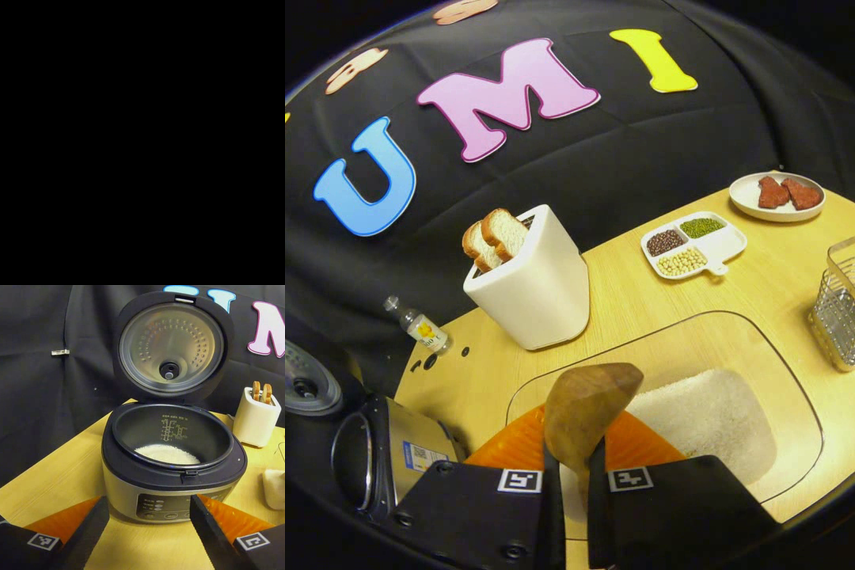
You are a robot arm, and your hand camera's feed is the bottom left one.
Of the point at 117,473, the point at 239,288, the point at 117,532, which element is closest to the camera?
the point at 117,473

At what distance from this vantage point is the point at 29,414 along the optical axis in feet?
2.396

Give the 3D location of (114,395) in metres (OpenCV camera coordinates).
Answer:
(-0.144, -0.184, 0.918)

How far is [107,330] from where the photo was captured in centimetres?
77.4

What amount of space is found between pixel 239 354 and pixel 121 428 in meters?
0.668

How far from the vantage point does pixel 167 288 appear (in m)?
0.601

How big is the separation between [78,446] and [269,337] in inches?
34.97

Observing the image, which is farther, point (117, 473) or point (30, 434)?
point (30, 434)

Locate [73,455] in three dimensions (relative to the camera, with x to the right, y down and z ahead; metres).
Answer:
(-0.176, 0.084, 0.440)

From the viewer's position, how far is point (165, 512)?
0.231 meters

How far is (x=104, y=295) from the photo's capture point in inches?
26.60

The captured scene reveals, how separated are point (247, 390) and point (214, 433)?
365mm

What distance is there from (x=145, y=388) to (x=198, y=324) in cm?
18.0

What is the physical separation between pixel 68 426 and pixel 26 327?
63.4 cm

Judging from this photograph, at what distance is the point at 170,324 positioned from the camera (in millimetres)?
276

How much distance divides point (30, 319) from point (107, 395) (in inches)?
23.44

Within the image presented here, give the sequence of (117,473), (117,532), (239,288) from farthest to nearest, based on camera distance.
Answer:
(239,288)
(117,532)
(117,473)

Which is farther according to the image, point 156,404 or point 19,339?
point 19,339

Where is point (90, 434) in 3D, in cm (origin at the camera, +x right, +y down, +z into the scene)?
(-16.0, 2.6, 54.1)

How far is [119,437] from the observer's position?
268mm

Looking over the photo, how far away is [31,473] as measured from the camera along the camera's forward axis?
1.162 feet

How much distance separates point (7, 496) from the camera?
27.9 centimetres

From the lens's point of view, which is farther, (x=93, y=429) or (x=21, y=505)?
(x=93, y=429)
